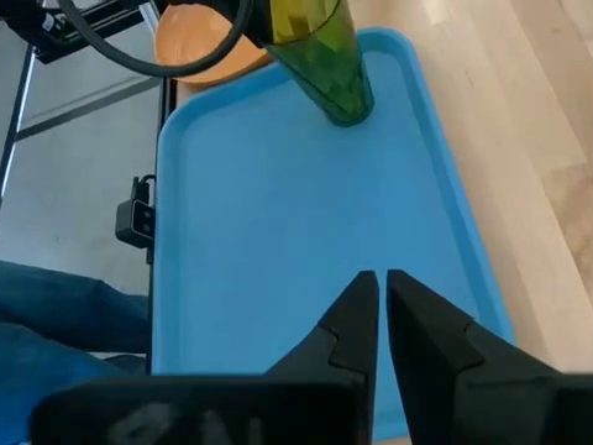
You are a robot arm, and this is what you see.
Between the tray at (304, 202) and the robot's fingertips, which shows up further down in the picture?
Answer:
the robot's fingertips
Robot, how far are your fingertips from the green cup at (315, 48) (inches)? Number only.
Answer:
12.6
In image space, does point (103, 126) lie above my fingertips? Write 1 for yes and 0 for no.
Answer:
1
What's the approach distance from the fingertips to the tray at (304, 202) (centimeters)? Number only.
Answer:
34.6
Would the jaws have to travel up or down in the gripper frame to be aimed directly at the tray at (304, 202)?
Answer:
down
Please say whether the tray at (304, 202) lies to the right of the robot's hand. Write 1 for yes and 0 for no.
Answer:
0
